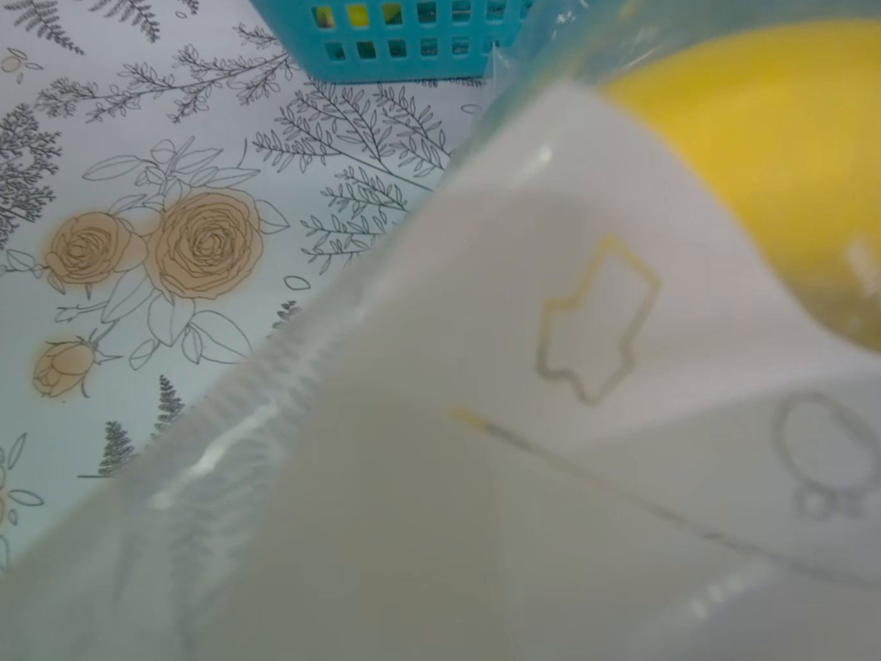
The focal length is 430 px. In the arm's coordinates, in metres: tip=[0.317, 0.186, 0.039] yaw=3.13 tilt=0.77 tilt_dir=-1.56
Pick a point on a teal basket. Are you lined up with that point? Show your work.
Teal basket: pixel (435, 24)
Spot straight below the gripper: (452, 578)
Gap right in the picture ≈ -0.006 m
Gap up in the picture ≈ 0.166 m
Picture right, in the arm's axes = (cos(yaw), sin(yaw)) = (cos(3.13), sin(3.13)) = (-1.000, 0.012)
Picture up, in the arm's axes = (-sin(yaw), cos(yaw)) = (-0.012, -1.000)
Move = gap right × picture right + gap up × picture up = -0.006 × (-1.000, 0.012) + 0.166 × (-0.012, -1.000) = (0.004, -0.166) m
Target = tip + move = (0.317, 0.186) + (0.004, -0.166) = (0.321, 0.020) m
Distance to move = √(0.004² + (-0.166)²) = 0.166 m
Lined up (within 0.02 m)? 0.166 ≥ 0.02, so no
